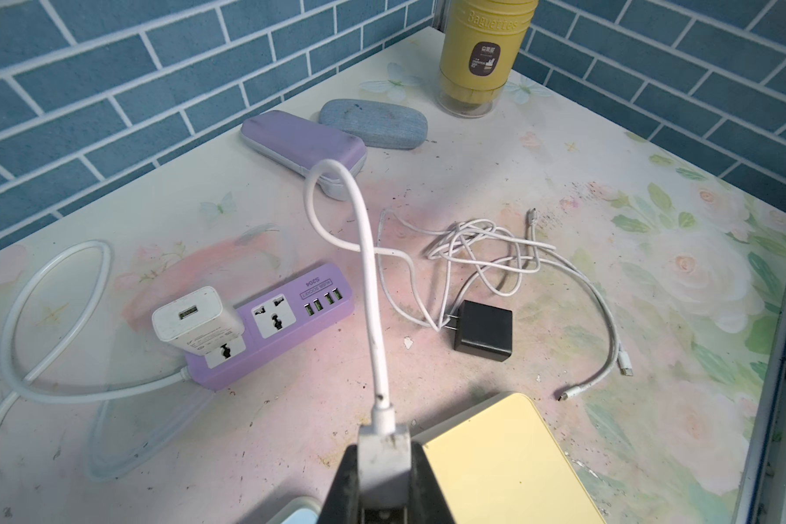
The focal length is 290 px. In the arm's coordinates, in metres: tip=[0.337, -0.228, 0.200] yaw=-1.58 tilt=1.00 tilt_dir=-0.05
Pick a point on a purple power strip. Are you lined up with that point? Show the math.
Purple power strip: pixel (291, 317)
Where the gripper would land, going straight down: (383, 446)
Gap right in the image: about -0.078 m
Gap up in the image: about 0.107 m
Image right, in the arm's axes = (cos(yaw), sin(yaw)) = (cos(-1.58), sin(-1.58)) = (-0.009, -1.000)
Image up, in the arm's axes = (-sin(yaw), cos(yaw)) = (1.000, -0.009)
Move = gap right * image right + gap up * image up = -0.078 * (-0.009, -1.000) + 0.107 * (1.000, -0.009) = (0.108, 0.077) m
Goal = tip + move = (0.337, -0.228) + (0.108, 0.077) = (0.445, -0.151) m
Length of the move = sqrt(0.108^2 + 0.077^2) = 0.133 m
Lined up (within 0.02 m)? 0.133 >= 0.02, so no
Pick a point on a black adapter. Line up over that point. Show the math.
Black adapter: pixel (482, 329)
Where the gripper would land, going straight down: (383, 446)
Gap right in the image: about 0.108 m
Gap up in the image: about 0.102 m
Image right, in the arm's axes = (cos(yaw), sin(yaw)) = (cos(-1.58), sin(-1.58)) = (-0.009, -1.000)
Image up, in the arm's axes = (-sin(yaw), cos(yaw)) = (1.000, -0.009)
Move = gap right * image right + gap up * image up = 0.108 * (-0.009, -1.000) + 0.102 * (1.000, -0.009) = (0.101, -0.109) m
Goal = tip + move = (0.337, -0.228) + (0.101, -0.109) = (0.438, -0.337) m
Length of the move = sqrt(0.101^2 + (-0.109)^2) = 0.149 m
Lined up to begin with (within 0.02 m)? 0.149 >= 0.02, so no
